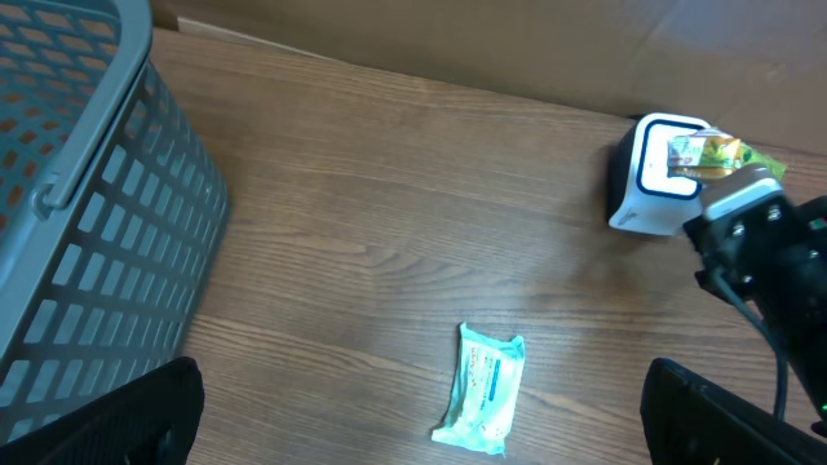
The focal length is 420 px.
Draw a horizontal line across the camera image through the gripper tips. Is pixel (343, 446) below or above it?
below
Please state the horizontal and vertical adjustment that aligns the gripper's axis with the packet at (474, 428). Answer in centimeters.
6.1 cm right, 29.6 cm down
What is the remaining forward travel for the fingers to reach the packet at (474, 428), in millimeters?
228 mm
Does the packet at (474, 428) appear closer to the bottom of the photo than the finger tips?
yes
